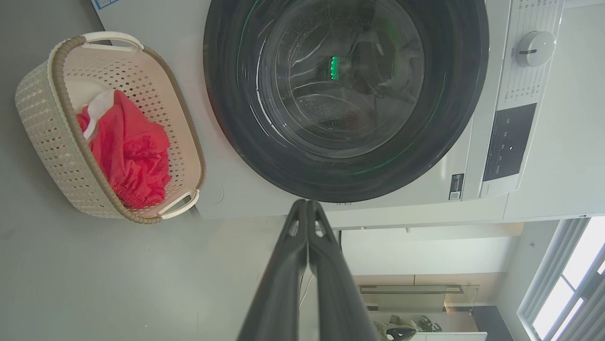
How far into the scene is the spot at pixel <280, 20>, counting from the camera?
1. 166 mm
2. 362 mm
2
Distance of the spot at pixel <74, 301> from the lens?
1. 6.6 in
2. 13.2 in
2
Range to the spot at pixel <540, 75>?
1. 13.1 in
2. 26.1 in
1
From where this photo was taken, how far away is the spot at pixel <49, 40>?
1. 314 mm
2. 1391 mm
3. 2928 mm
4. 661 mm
1
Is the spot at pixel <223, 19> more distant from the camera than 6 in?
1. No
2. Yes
2
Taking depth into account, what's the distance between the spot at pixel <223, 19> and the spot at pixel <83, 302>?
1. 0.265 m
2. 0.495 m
2
